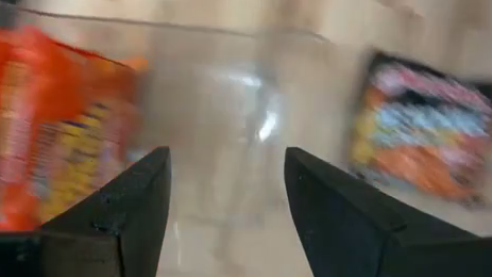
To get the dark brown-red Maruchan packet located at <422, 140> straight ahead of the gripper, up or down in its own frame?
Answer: down
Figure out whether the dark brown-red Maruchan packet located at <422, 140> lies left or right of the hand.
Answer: right
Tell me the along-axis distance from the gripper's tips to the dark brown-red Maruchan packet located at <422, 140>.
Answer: about 16.7 cm
